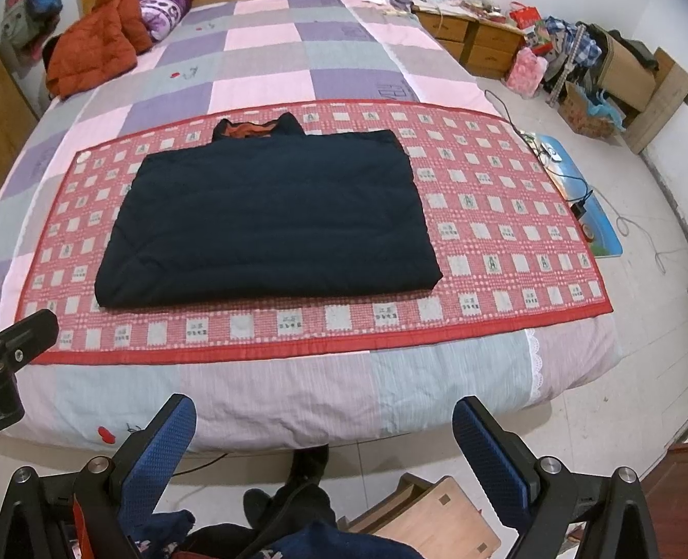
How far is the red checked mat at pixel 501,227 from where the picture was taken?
approximately 64.7 centimetres

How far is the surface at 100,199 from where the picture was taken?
approximately 60.7 centimetres

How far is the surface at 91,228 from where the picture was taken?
approximately 56.7 centimetres

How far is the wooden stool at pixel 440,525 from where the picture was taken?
approximately 51.3 centimetres

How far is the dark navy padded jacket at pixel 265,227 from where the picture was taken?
approximately 55.1 centimetres

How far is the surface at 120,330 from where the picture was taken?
approximately 47.5 centimetres

